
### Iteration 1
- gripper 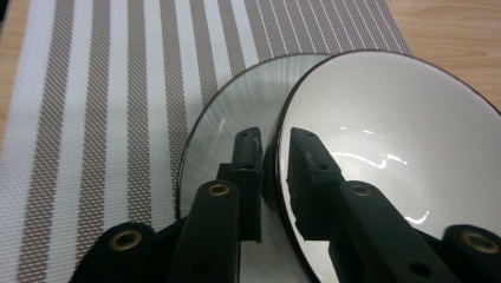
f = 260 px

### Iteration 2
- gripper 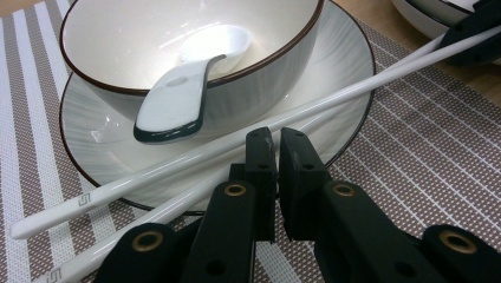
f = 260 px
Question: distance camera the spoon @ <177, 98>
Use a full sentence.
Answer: Relative to the camera, the spoon @ <177, 98> sits at a depth of 6.7 cm.

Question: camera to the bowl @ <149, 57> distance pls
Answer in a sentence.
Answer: The camera's distance to the bowl @ <149, 57> comes out to 14.9 cm.

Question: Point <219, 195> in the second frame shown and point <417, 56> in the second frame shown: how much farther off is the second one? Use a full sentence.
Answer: Seen from the camera, point <417, 56> in the second frame shown lies further off than point <219, 195> in the second frame shown by about 7.0 cm.

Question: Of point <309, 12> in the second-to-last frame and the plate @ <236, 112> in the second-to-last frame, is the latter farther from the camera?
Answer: No.

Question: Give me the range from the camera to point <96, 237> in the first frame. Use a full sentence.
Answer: From the lens, point <96, 237> in the first frame is about 12.4 cm away.

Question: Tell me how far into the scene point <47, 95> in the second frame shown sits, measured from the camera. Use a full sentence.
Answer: Point <47, 95> in the second frame shown has a depth from the camera of 20.0 cm.

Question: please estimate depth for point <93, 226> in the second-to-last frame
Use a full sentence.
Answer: Looking through the camera, point <93, 226> in the second-to-last frame is about 12.6 cm away.

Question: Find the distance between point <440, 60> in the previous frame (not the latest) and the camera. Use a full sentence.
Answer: The distance from the camera to point <440, 60> in the previous frame (not the latest) is 24.1 cm.

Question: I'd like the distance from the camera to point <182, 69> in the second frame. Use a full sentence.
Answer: The camera is separated from point <182, 69> in the second frame by 8.0 cm.

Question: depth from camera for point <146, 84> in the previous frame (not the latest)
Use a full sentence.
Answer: From where the picture was taken, point <146, 84> in the previous frame (not the latest) is about 16.5 cm away.

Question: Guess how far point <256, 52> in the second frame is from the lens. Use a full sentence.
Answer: Along the camera's viewing axis, point <256, 52> in the second frame is 16.2 cm out.

